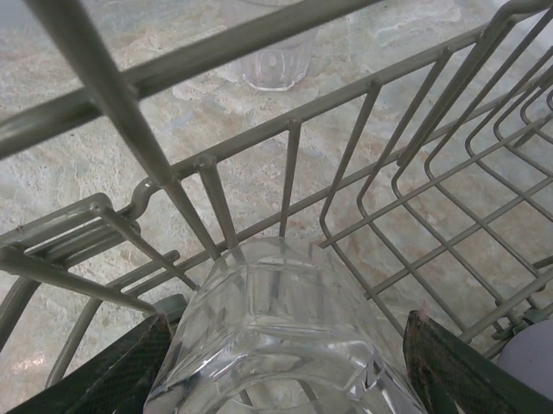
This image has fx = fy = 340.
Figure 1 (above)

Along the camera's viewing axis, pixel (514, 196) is two hundred seventy-four millimetres out.
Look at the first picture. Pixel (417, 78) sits three hundred twenty millimetres from the camera.
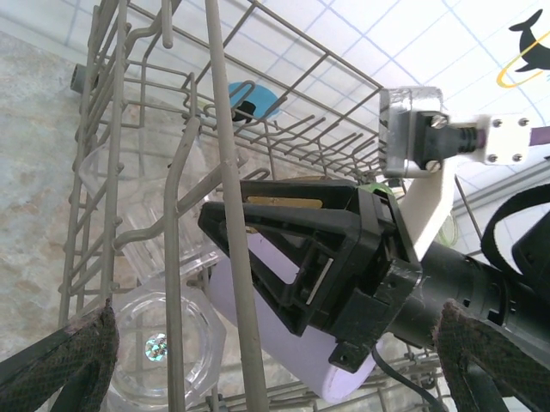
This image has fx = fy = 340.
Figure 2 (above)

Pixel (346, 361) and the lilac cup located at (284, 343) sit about seventy-three millimetres from each other.
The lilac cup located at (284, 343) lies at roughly two hundred twenty-one millimetres from the camera.
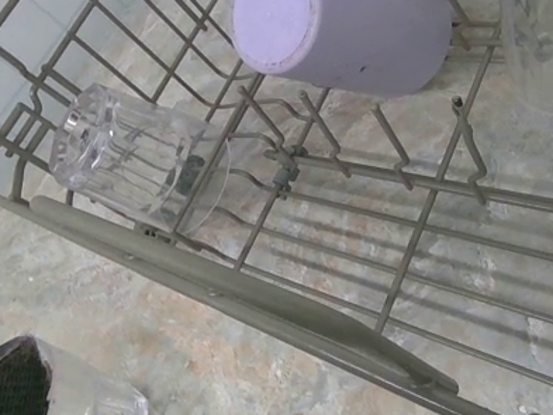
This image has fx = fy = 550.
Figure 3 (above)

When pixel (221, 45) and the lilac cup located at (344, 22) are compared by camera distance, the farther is pixel (221, 45).
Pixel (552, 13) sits two hundred thirty-one millimetres from the camera.
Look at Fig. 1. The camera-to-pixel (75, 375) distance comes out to sixty-one millimetres.
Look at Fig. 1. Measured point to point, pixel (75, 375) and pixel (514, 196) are three hundred fifteen millimetres apart.
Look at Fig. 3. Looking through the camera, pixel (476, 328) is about two hundred ninety-six millimetres away.
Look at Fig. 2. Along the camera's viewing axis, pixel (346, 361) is one hundred fifty-five millimetres out.
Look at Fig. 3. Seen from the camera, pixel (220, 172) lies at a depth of three hundred seventy-four millimetres.
